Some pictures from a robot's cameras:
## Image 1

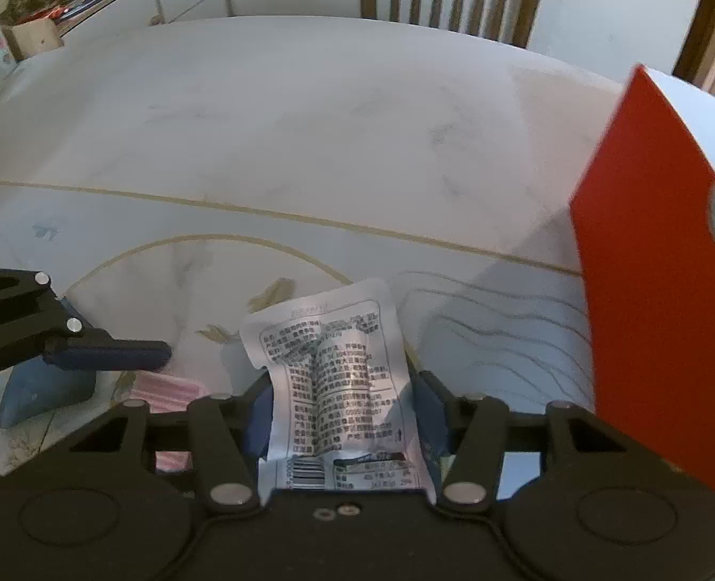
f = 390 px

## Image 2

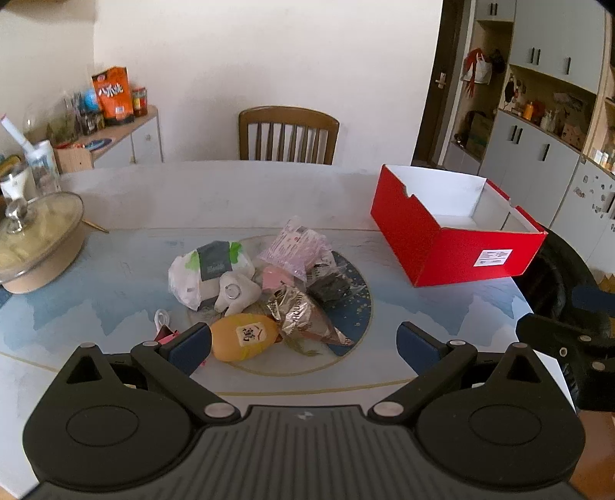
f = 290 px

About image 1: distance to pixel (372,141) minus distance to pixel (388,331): 4 inches
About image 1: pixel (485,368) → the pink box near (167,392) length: 6 inches
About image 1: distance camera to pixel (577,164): 10 inches
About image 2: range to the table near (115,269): 15 inches
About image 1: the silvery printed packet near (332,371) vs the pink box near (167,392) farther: The pink box
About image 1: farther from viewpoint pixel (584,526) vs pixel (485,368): Pixel (485,368)
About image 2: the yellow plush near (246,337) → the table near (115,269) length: 10 inches
